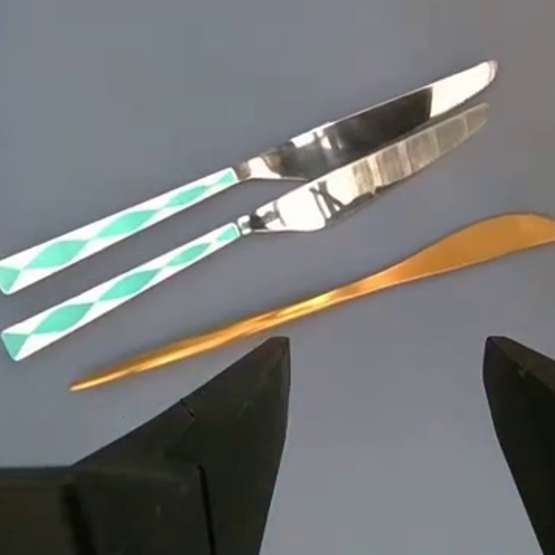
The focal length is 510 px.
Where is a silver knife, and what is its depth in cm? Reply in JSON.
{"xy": [317, 202], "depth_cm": 20.8}
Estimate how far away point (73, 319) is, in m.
0.229
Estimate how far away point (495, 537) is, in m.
0.202
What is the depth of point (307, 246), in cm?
21.1
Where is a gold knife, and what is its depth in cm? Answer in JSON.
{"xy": [507, 233], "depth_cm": 19.6}
